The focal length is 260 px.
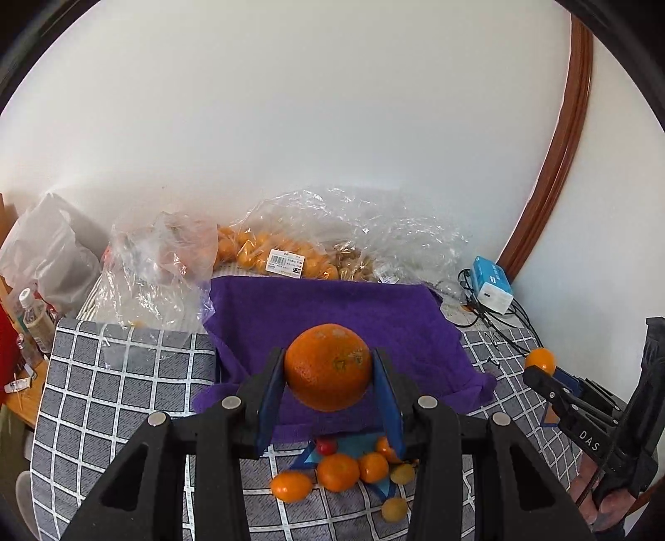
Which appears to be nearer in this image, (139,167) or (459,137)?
(139,167)

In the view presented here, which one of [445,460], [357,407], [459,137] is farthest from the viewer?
[459,137]

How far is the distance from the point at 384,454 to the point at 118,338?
32.6 cm

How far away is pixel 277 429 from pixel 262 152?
40.3 centimetres

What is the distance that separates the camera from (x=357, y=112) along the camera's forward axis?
0.36m

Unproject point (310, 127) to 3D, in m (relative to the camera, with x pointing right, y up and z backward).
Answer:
(-0.030, 0.271, -0.366)

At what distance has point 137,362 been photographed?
8.81 inches

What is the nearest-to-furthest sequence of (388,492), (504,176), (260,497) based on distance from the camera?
(260,497) < (388,492) < (504,176)

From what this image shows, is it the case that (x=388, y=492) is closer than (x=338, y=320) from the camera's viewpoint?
Yes

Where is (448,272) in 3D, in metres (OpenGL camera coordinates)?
(0.259, 0.036, -0.507)

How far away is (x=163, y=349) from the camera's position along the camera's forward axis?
0.812 ft

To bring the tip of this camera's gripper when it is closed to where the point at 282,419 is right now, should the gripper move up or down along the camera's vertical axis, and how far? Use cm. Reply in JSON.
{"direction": "down", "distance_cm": 9.7}

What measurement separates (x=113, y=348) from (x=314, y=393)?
10.87 inches

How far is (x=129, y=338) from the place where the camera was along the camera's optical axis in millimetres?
234

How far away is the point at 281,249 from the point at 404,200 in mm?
267

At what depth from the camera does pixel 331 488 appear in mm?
181

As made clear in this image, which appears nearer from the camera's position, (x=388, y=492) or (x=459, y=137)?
(x=388, y=492)

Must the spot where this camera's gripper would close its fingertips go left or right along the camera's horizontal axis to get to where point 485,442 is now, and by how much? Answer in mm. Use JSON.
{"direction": "right", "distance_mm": 50}

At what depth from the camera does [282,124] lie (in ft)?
1.16

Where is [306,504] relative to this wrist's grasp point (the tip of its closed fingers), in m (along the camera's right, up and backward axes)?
(-0.019, -0.163, -0.042)

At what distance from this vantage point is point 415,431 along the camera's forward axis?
0.07 metres

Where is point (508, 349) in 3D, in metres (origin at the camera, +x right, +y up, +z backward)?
(0.368, -0.122, -0.416)

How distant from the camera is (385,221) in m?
0.46

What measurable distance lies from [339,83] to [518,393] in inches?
23.71

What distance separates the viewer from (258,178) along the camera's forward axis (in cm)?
40.5

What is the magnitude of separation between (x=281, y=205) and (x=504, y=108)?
1.771ft

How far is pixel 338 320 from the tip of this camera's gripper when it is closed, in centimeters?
23.2
